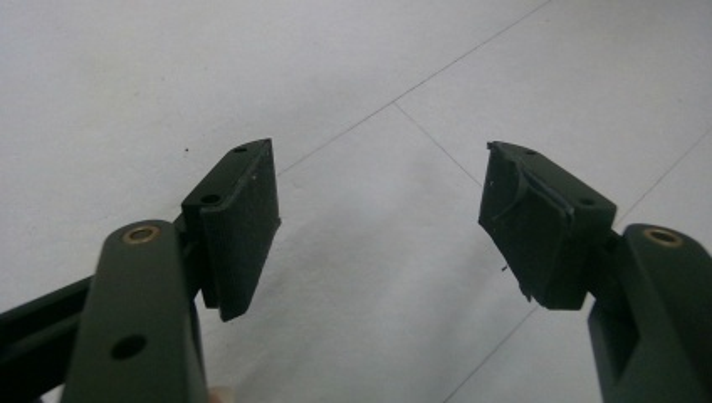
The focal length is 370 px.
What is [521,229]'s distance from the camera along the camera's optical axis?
90 mm

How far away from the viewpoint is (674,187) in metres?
0.140

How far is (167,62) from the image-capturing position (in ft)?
0.523

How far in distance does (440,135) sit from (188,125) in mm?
101

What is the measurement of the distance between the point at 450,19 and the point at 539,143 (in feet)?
0.252

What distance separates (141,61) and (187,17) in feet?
0.104

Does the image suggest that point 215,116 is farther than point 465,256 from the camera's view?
Yes

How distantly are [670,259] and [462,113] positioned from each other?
0.101 metres

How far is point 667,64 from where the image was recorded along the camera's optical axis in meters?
0.167

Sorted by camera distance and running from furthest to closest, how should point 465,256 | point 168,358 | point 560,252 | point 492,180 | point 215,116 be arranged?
point 215,116 → point 465,256 → point 492,180 → point 560,252 → point 168,358

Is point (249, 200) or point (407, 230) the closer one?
point (249, 200)

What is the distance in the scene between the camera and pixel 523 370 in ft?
0.363

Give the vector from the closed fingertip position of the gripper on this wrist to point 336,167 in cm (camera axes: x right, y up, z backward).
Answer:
(-1.2, 0.9, -3.2)

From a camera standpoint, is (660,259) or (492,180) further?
(492,180)

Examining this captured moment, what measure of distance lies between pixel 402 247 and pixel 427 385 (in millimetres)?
43

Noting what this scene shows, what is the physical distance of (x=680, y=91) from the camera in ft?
0.528

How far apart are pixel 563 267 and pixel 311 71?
12.6 centimetres

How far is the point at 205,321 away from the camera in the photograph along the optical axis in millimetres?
115

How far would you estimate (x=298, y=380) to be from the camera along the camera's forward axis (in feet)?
0.356

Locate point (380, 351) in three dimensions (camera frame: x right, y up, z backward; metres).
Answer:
(0.007, -0.046, -0.112)

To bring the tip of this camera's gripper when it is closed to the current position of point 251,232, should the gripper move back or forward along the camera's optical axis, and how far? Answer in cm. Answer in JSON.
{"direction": "back", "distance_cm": 2.0}

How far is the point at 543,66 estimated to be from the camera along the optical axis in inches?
6.49

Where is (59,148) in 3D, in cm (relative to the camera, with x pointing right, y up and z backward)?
(-11.5, 2.1, -14.0)

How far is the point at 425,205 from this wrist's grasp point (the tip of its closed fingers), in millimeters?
34

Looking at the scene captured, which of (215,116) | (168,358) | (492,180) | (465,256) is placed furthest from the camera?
(215,116)

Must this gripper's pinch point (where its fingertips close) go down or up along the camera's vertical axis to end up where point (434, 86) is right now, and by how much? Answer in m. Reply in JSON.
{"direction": "up", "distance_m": 0.045}

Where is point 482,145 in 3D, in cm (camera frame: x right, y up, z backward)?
(5.1, 2.3, -14.6)
